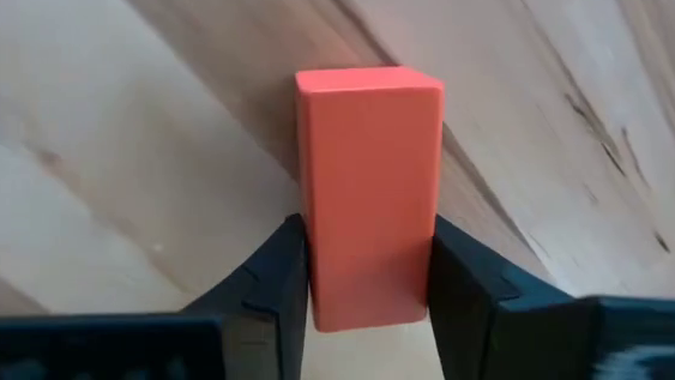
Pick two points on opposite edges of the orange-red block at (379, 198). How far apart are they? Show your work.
Actual size ≈ 2.9 cm
Opposite edges: (304, 201), (437, 196)
Size in pixels = √((437 - 304)² + (201 - 196)²) = 133 px
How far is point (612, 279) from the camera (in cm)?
14.2
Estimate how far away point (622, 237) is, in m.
0.135
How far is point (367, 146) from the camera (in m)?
0.078
